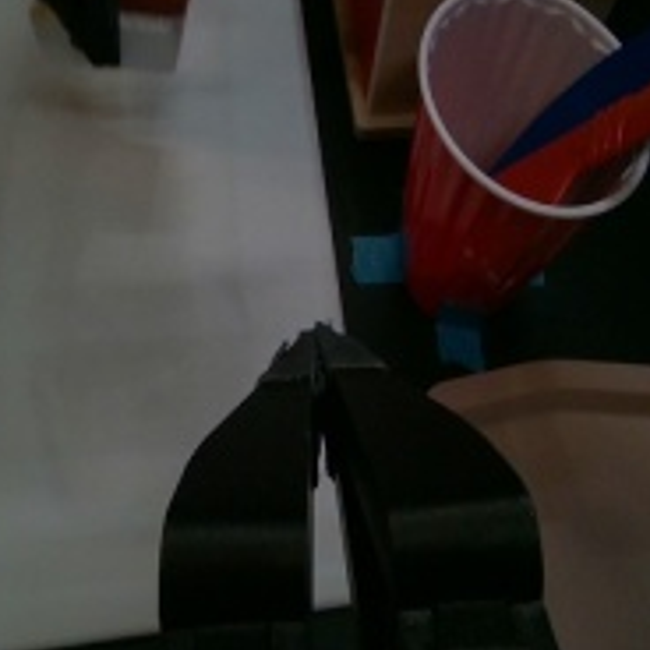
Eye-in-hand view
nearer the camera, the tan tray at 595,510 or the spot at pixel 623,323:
the tan tray at 595,510
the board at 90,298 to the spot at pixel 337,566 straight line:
16.5 cm
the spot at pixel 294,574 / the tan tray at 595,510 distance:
25.4 cm
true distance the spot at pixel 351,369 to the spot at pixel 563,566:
20.3 cm
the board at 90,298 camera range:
29.1 cm
